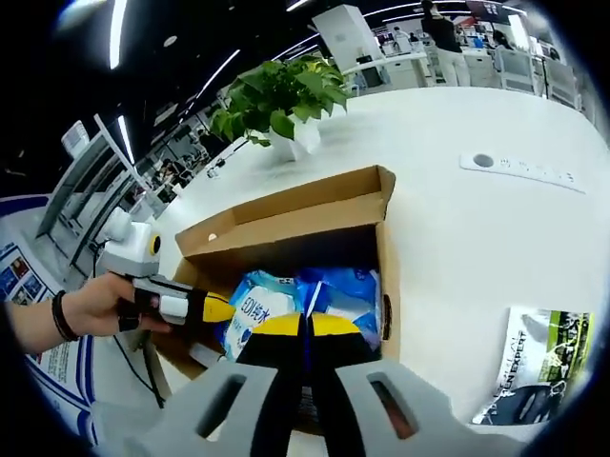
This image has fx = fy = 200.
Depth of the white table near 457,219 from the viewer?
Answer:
Around 20.2 cm.
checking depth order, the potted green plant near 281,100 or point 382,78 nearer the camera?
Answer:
Going with the potted green plant near 281,100.
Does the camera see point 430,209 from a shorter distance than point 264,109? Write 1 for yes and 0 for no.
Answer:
1
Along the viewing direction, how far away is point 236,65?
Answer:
Close to 421.7 cm.
